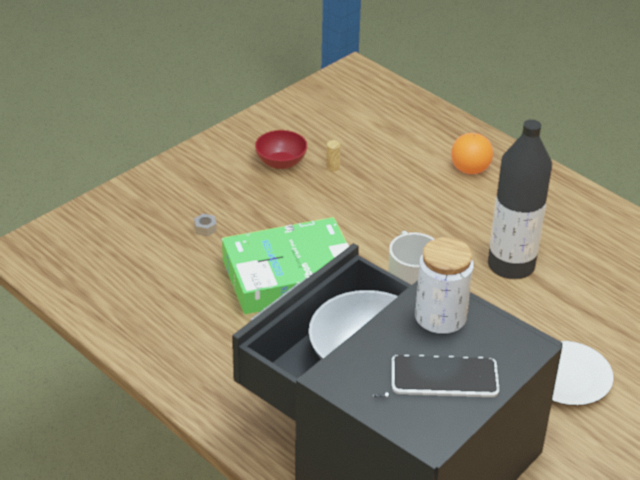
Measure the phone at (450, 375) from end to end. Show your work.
Physical span ≈ 14.8 cm
Endpoints: (392, 374), (497, 377)
Span in pixels = √((497 - 392)² + (377 - 374)²) = 105 px
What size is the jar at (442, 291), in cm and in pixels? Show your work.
Physical span ≈ 14.1 cm
Endpoints: (437, 332), (449, 238)
Span in pixels = √((449 - 437)² + (332 - 238)²) = 95 px
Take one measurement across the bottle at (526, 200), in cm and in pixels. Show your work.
Physical span ≈ 8.6 cm
Endpoints: (496, 195), (545, 203)
Span in pixels = √((545 - 496)² + (203 - 195)²) = 50 px
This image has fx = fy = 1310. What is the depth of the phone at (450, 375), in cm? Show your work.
Depth = focal length · physical span / span in pixels = 1310 · 14.8 / 105 = 184.6 cm
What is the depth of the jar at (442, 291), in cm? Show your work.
Depth = focal length · physical span / span in pixels = 1310 · 14.1 / 95 = 194.4 cm
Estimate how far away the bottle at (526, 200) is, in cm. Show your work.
Depth = focal length · physical span / span in pixels = 1310 · 8.6 / 50 = 225.3 cm
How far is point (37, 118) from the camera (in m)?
4.228
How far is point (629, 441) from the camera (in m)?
2.085
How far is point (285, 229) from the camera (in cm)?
238.8
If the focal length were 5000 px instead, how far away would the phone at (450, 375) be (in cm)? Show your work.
Depth = focal length · physical span / span in pixels = 5000 · 14.8 / 105 = 704.8 cm
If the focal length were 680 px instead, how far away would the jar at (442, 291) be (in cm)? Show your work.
Depth = focal length · physical span / span in pixels = 680 · 14.1 / 95 = 100.9 cm
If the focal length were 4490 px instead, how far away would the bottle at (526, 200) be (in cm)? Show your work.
Depth = focal length · physical span / span in pixels = 4490 · 8.6 / 50 = 772.3 cm
